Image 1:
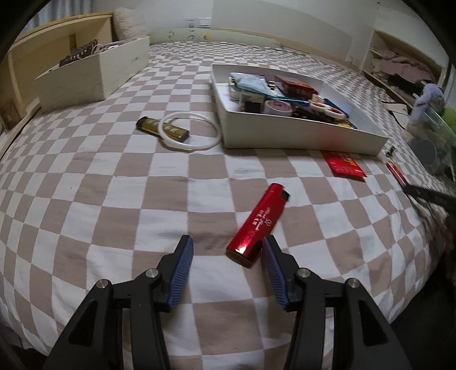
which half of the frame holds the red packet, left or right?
right
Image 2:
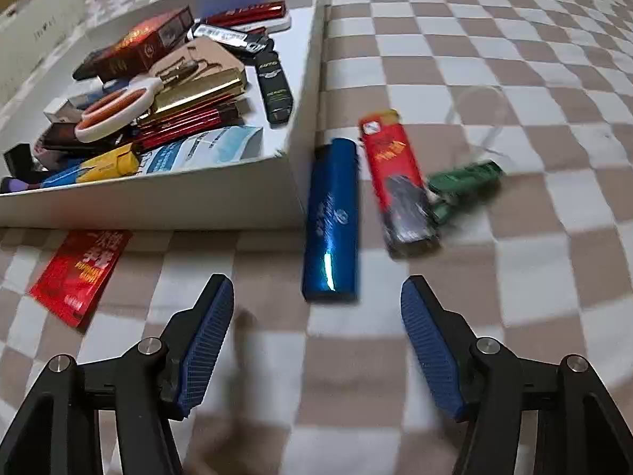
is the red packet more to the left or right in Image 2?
left
